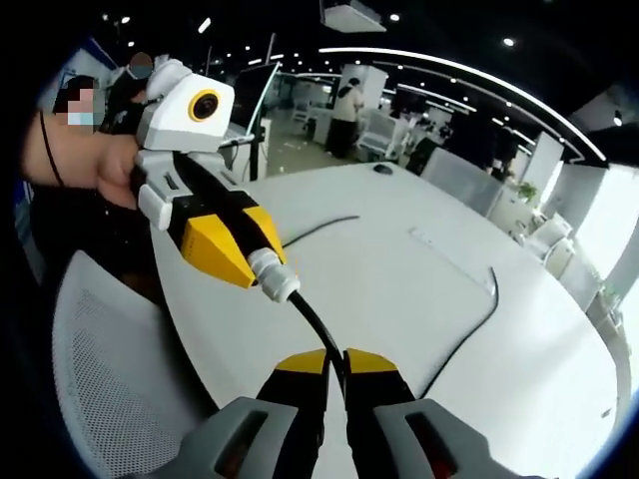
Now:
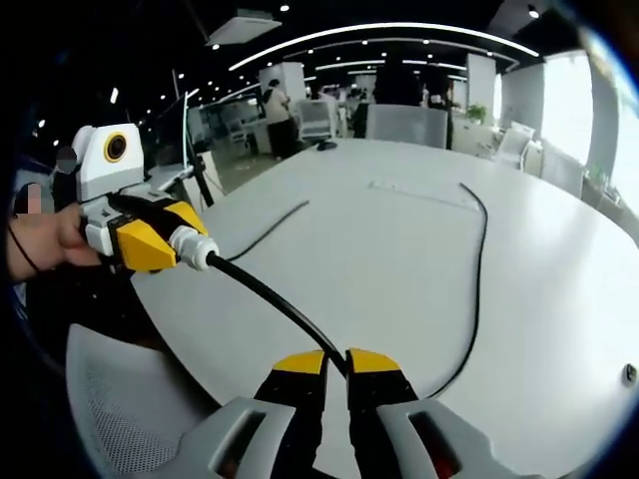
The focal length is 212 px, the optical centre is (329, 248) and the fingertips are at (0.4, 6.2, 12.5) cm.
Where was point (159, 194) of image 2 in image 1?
[234, 180]
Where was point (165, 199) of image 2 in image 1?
[241, 192]
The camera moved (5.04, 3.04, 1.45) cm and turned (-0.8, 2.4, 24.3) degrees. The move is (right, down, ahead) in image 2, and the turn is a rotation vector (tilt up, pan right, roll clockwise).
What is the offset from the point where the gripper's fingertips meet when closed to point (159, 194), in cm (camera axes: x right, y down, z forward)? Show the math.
Match in image 1: (234, 180)
Lens distortion: too large to triangulate
Depth ~ 14.1 cm
Right of the camera ~ -15.4 cm
Down from the camera ~ -4.9 cm
From the fingertips = (right, down, depth) - fingertips = (-15.4, -4.9, 14.1) - (0.4, 6.2, 12.5) = (-15.8, -11.1, 1.6) cm
Between the fingers? no
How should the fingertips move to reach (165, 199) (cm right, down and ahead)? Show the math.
Match in image 1: (241, 192)
Lens distortion: too large to triangulate
Depth ~ 13.4 cm
Right of the camera ~ -13.7 cm
Down from the camera ~ -4.1 cm
From the fingertips = (right, down, depth) - fingertips = (-13.7, -4.1, 13.4) - (0.4, 6.2, 12.5) = (-14.1, -10.3, 0.9) cm
Between the fingers? no
